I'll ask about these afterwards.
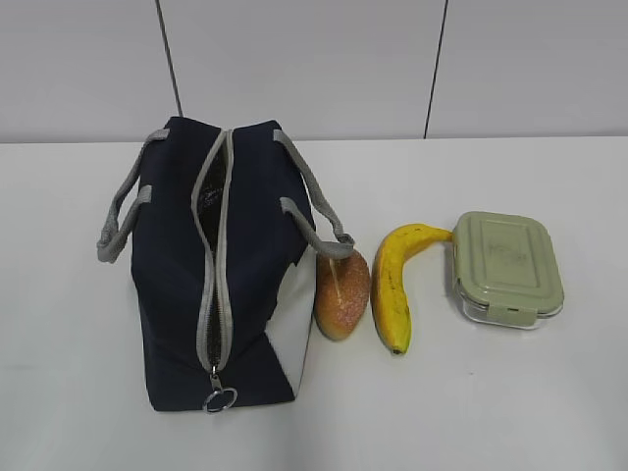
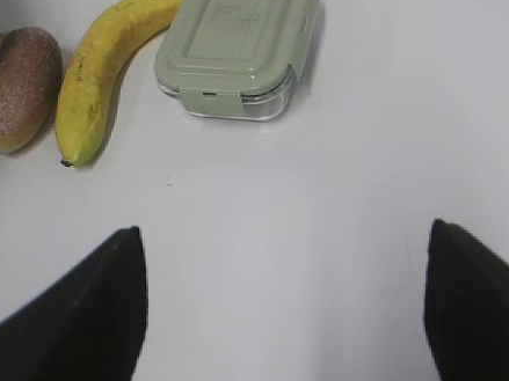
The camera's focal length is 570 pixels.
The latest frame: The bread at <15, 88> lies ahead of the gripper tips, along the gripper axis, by 31.8 cm.
